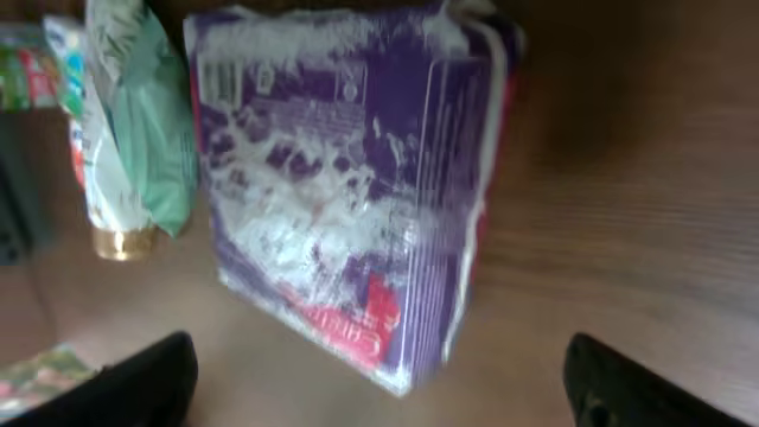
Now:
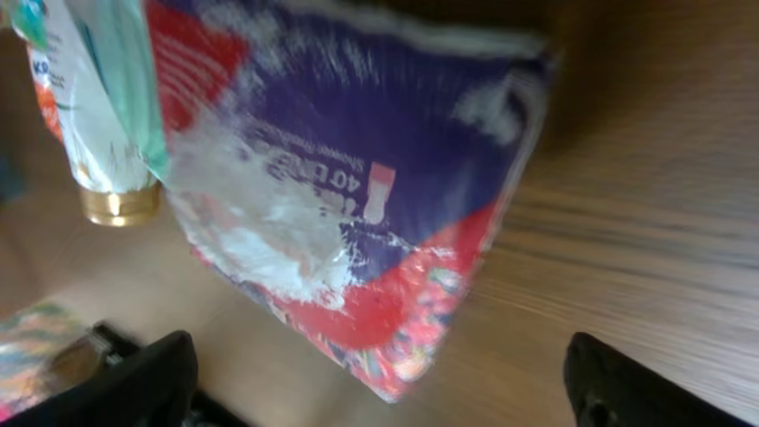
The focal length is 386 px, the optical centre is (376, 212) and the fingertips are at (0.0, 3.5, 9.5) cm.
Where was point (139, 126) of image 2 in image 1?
[140, 176]
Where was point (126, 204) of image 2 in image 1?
[129, 241]
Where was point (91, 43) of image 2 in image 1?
[110, 116]
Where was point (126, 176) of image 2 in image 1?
[130, 218]
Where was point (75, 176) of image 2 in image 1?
[90, 218]
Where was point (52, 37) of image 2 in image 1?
[86, 112]
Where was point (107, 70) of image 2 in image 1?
[120, 135]
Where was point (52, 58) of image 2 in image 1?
[84, 127]
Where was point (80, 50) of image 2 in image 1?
[103, 121]
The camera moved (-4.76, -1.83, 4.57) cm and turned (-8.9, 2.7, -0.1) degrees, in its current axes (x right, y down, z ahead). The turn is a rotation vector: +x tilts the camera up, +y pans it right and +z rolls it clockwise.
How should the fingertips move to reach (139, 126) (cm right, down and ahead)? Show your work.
Match in image 1: (140, 176)
Lens distortion: small
With the camera's turn undone = (140, 176) rotated by (8.9, -2.7, 0.1) degrees = (107, 112)
Shift in x = 107 - 139 = -32 px
Pixels from centre = 107 - 376 = -269 px
Depth = (focal length * move right - pixels from centre * move ahead) / shift = (386 * (-4.76) - (-269) * 4.57) / (-32) = (-1837.36 - (-1229.33)) / (-32) = -608.03 / (-32) = 19.0 cm
Right of the camera = (x - centre x) * depth / focal length = (139 - 376) * 19.0 / 386 = -11.7 cm
Down from the camera = (y - centre y) * depth / focal length = (126 - 212) * 19.0 / 386 = -4.2 cm
Offset = (right, down, depth) - fingertips = (-11.7, -4.2, 19.0) - (0.0, 3.5, 9.5) = (-11.7, -7.7, 9.5) cm
Between the fingers? no
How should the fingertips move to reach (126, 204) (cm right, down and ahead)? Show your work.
Match in image 1: (129, 241)
Lens distortion: small
With the camera's turn undone = (129, 241) rotated by (8.9, -2.7, 0.1) degrees = (102, 180)
Shift in x = 102 - 126 = -24 px
Pixels from centre = 102 - 376 = -274 px
Depth = (focal length * move right - pixels from centre * move ahead) / shift = (386 * (-4.76) - (-274) * 4.57) / (-24) = (-1837.36 - (-1252.18)) / (-24) = -585.18 / (-24) = 24.4 cm
Right of the camera: about -16.0 cm
Down from the camera: about -0.5 cm
Offset = (right, down, depth) - fingertips = (-16.0, -0.5, 24.4) - (0.0, 3.5, 9.5) = (-16.0, -4.0, 14.9) cm
Between the fingers? no
